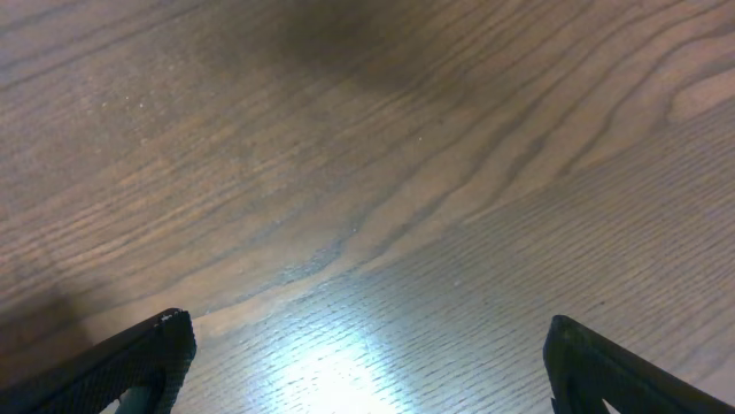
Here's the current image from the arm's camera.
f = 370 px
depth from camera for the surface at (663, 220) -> 23.8 centimetres
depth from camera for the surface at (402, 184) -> 23.2 centimetres
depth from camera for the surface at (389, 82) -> 22.8 centimetres
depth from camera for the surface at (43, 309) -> 23.3 centimetres
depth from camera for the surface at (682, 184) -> 23.6 centimetres
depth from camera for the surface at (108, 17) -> 22.1 centimetres
